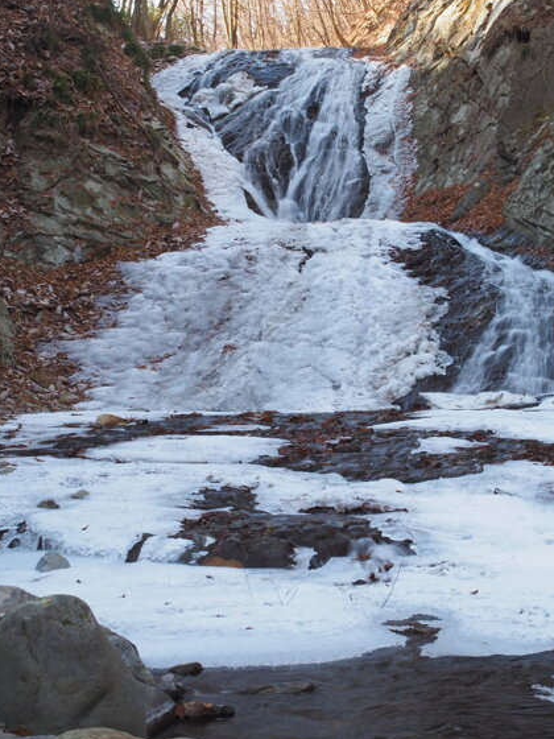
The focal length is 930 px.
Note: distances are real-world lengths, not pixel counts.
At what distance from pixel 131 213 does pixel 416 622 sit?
1326cm

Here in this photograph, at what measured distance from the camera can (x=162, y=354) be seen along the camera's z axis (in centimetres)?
1385

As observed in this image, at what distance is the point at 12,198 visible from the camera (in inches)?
616

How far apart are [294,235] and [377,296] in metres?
3.12

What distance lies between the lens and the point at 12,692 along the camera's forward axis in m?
3.52

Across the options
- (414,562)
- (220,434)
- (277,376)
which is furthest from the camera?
(277,376)

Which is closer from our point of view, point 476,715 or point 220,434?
point 476,715

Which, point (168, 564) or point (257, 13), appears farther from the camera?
point (257, 13)

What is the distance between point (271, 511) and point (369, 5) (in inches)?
1266

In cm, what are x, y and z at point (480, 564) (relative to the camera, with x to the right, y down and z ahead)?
(131, 125, 591)

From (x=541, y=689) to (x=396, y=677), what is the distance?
2.27 ft

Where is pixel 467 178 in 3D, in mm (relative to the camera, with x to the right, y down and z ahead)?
(3925, -3927, 18943)

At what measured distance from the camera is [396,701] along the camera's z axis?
4.22 meters

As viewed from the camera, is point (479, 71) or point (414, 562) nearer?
point (414, 562)

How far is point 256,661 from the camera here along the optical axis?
4.78 m

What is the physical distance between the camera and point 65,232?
15.8 meters

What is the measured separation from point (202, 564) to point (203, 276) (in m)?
9.98

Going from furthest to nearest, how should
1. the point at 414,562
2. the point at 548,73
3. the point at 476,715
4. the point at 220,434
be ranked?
the point at 548,73, the point at 220,434, the point at 414,562, the point at 476,715

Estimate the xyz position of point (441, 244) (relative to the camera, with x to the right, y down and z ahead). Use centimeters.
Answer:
(285, -216, 1598)

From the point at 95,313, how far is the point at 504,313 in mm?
6230

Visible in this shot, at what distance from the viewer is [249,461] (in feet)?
28.5

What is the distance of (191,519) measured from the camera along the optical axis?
6808 mm

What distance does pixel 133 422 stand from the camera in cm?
1077
